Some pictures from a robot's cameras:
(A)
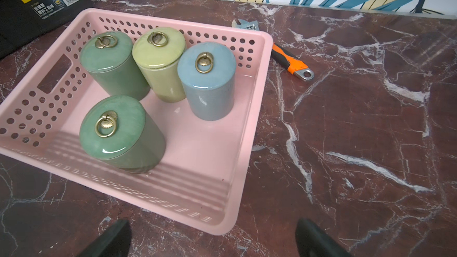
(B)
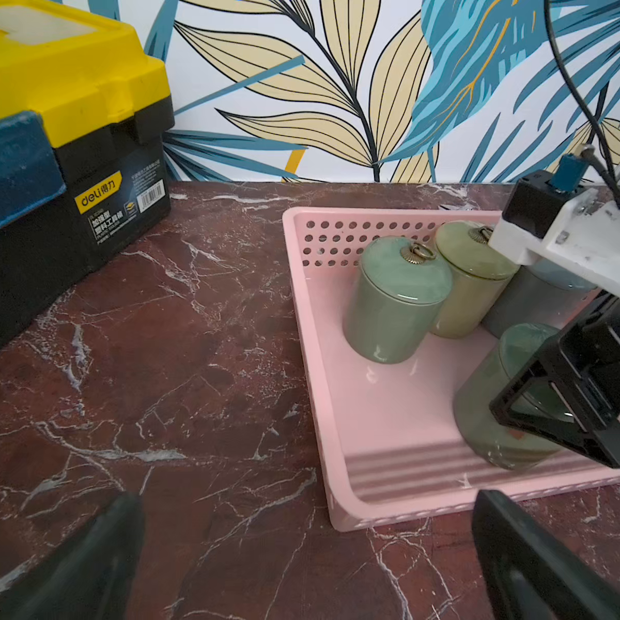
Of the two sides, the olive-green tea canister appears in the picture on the right.
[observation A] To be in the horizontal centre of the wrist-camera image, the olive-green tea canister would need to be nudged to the right.
